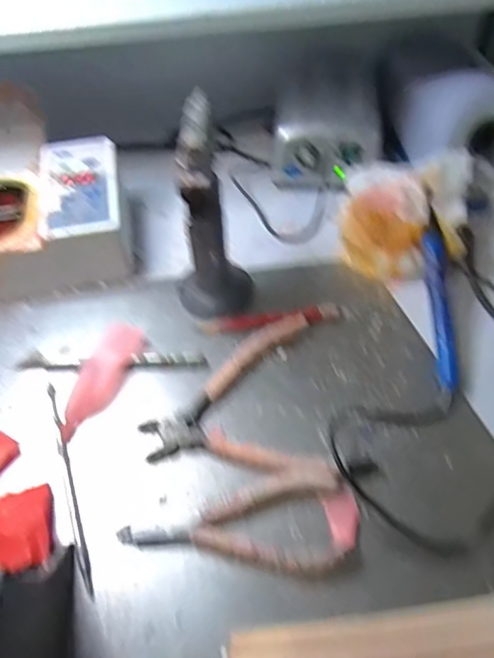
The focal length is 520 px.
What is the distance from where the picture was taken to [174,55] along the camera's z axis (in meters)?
0.583

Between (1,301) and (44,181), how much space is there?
10.6 cm

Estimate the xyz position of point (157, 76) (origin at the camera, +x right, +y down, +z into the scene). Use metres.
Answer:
(-0.100, -0.284, 0.587)

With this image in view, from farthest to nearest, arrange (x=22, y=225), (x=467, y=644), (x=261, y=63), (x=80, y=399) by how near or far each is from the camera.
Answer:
1. (x=261, y=63)
2. (x=22, y=225)
3. (x=80, y=399)
4. (x=467, y=644)

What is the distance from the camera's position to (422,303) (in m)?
0.392

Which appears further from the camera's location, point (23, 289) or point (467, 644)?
point (23, 289)

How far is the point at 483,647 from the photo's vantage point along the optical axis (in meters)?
0.259

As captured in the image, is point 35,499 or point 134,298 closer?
point 35,499

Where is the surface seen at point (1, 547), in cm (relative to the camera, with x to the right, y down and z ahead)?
(-13.6, 12.1, 28.9)

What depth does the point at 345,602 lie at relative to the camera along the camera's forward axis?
274 millimetres

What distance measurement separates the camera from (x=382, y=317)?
406mm

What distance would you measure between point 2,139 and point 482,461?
1.614ft

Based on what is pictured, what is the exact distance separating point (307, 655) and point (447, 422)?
0.166 metres

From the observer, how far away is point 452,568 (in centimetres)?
28.5

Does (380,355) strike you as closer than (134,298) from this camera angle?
Yes

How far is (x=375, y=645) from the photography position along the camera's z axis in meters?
0.261

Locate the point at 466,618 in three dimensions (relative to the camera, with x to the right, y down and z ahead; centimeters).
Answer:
(11.3, 14.9, 26.8)

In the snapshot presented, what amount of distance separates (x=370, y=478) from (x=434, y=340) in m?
0.118

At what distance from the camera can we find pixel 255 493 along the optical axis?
305 mm

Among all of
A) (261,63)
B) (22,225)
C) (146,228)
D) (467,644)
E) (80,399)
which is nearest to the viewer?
(467,644)

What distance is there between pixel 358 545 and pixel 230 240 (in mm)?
279

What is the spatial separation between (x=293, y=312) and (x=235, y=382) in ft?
0.241

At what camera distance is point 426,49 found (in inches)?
23.33
